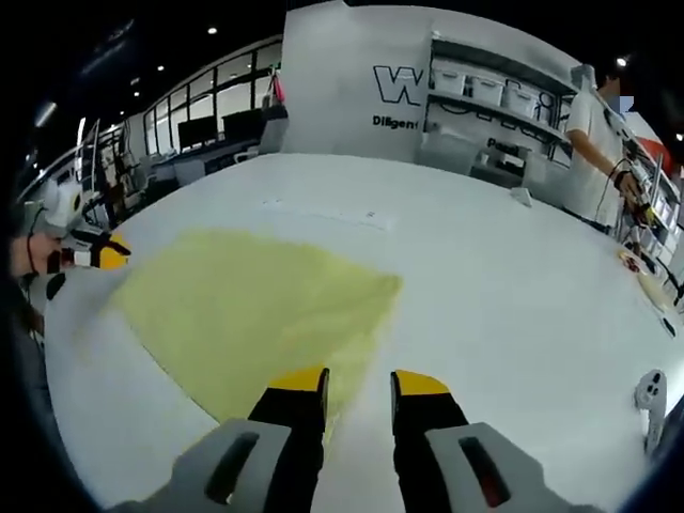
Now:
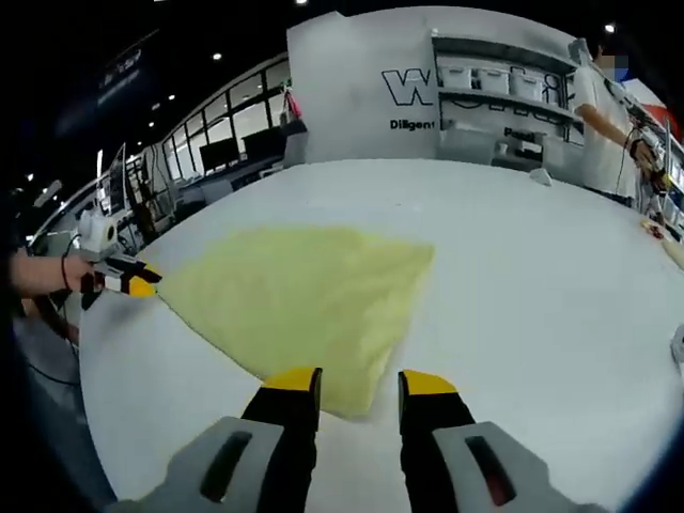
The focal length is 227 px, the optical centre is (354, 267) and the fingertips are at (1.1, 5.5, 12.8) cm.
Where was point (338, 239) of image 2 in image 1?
[299, 257]
